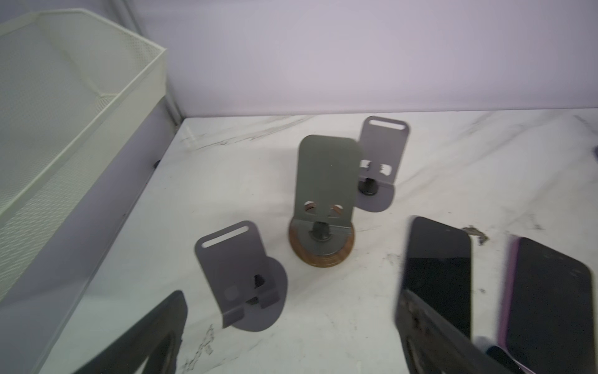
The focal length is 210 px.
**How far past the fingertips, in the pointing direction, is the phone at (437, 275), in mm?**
120 millimetres

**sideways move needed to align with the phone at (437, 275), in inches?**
Right by 7.0 inches

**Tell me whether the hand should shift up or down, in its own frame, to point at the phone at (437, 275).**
Down

